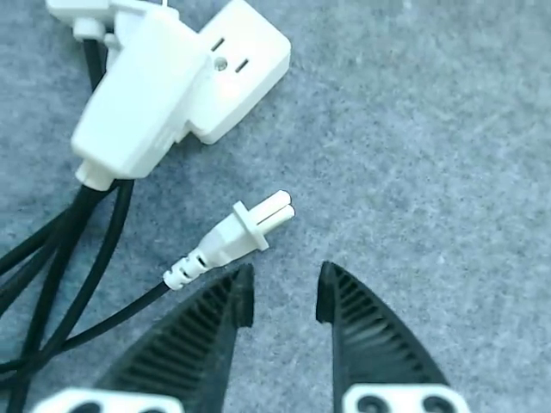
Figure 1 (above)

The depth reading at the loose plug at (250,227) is 13.9 centimeters.
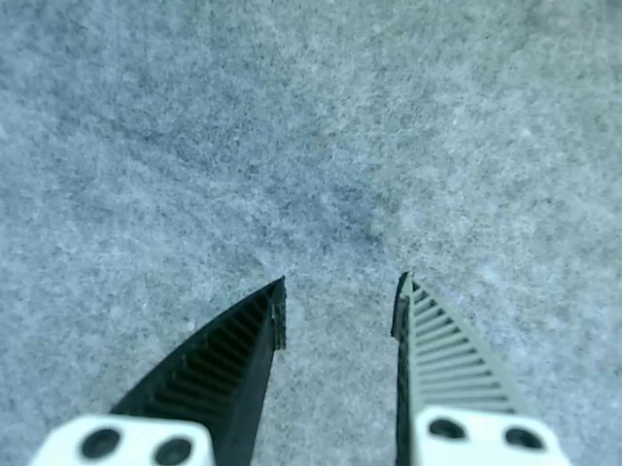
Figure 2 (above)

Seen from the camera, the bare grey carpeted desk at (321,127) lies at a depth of 13.0 centimeters.
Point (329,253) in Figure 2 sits 13.4 centimeters from the camera.
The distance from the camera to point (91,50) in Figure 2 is 12.5 centimeters.
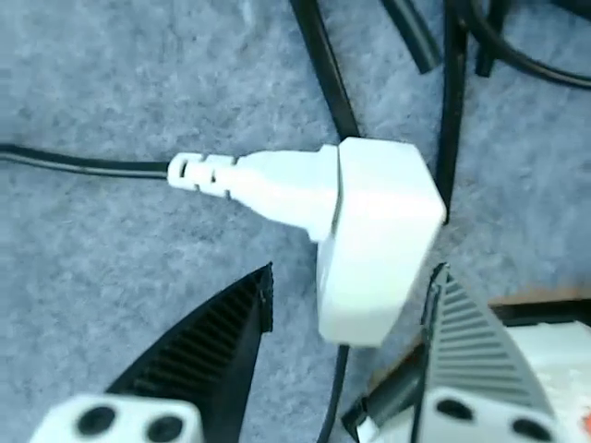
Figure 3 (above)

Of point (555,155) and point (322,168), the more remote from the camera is point (555,155).
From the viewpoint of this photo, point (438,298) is 10.6 centimeters away.
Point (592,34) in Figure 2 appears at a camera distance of 13.0 centimeters.
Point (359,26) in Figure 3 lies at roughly 9.8 centimeters from the camera.
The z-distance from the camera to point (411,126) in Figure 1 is 16.1 centimeters.
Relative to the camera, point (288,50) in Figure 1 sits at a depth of 14.2 centimeters.
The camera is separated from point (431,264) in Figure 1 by 15.6 centimeters.
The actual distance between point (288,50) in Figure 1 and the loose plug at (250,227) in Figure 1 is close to 6.6 centimeters.
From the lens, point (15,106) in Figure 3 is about 10.1 centimeters away.
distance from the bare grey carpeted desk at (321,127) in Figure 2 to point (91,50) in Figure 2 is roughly 6.9 centimeters
